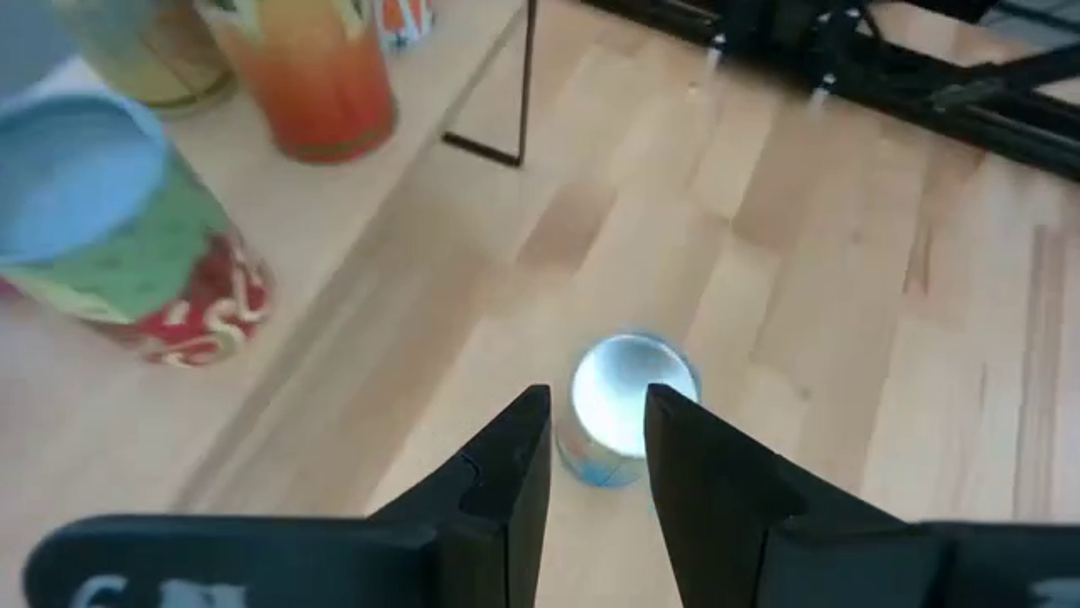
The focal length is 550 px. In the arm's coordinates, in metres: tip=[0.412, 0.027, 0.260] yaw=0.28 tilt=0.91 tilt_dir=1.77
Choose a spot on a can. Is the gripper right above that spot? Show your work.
Can: pixel (631, 362)
Going straight down, the gripper lands at: (522, 565)
Error right in the picture ≈ 0.048 m
Error up in the picture ≈ 0.084 m
Picture right, in the arm's axes = (cos(yaw), sin(yaw)) = (cos(0.28), sin(0.28)) = (0.961, 0.276)
Picture up, in the arm's axes = (-sin(yaw), cos(yaw)) = (-0.276, 0.961)
Move = error right · picture right + error up · picture up = 0.048 · (0.961, 0.276) + 0.084 · (-0.276, 0.961) = (0.023, 0.094) m
Target = tip + move = (0.412, 0.027) + (0.023, 0.094) = (0.435, 0.121) m
Distance to move = √(0.023² + 0.094²) = 0.097 m
Lined up (within 0.02 m)? 0.097 ≥ 0.02, so no
